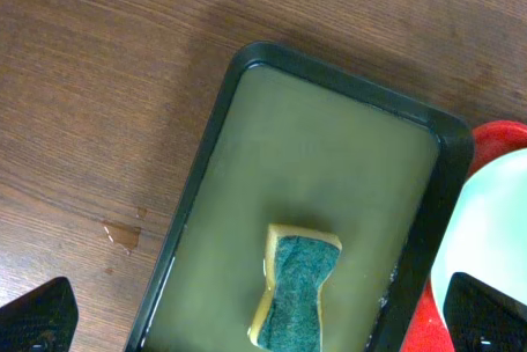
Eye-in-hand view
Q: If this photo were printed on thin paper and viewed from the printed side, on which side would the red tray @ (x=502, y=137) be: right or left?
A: right
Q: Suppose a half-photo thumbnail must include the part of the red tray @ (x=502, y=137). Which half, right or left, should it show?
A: right
